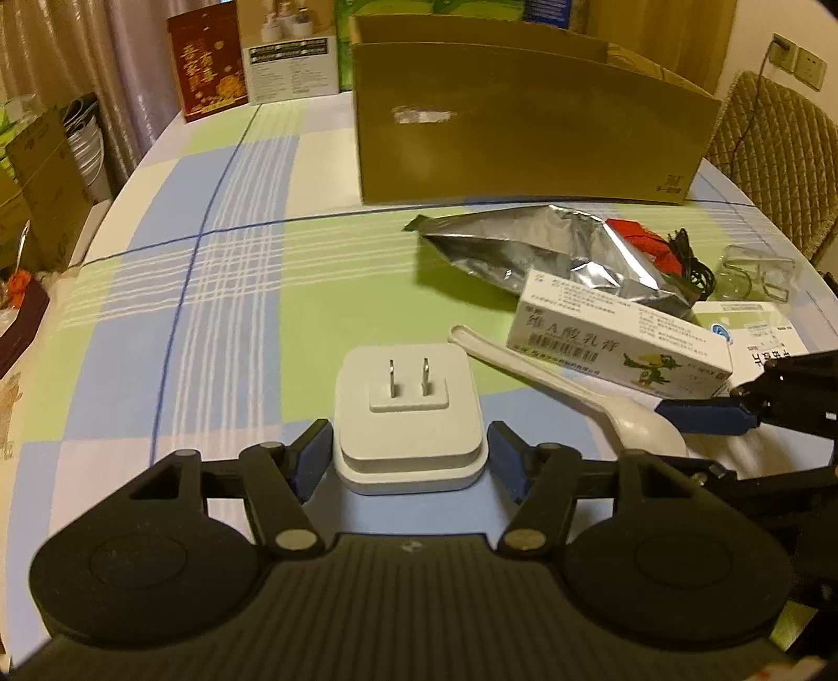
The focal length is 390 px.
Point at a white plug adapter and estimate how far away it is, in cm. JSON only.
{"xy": [409, 414], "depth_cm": 14.3}
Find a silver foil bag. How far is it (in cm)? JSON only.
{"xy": [550, 246], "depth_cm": 21.2}
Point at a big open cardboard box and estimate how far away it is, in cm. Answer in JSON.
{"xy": [524, 136], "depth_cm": 26.3}
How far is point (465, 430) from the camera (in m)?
0.140
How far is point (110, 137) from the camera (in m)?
1.017
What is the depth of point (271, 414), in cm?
18.2
